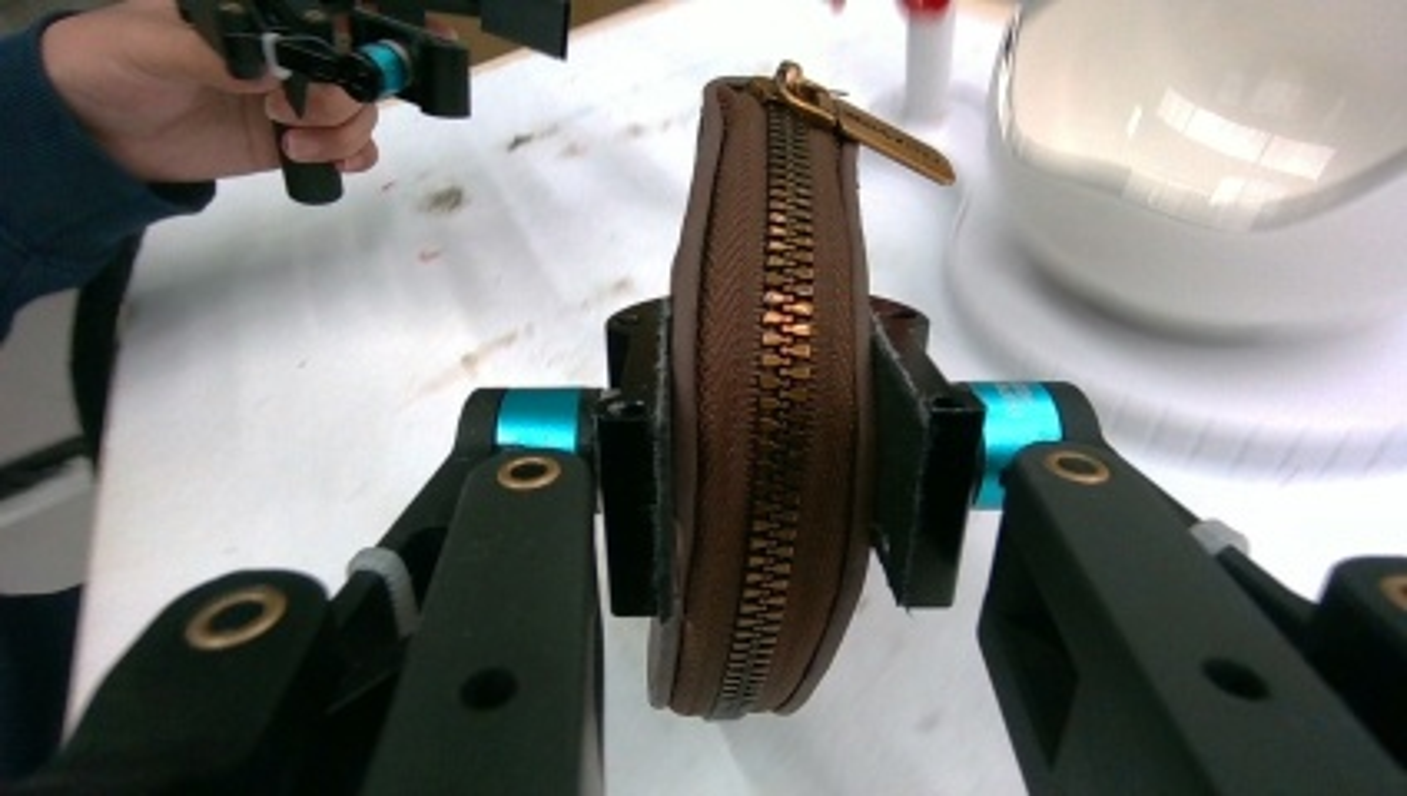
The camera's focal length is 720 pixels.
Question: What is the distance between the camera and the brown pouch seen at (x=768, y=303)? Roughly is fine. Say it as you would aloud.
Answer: Ninety-four millimetres.

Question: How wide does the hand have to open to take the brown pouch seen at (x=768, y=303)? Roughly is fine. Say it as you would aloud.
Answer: Twenty-five millimetres.

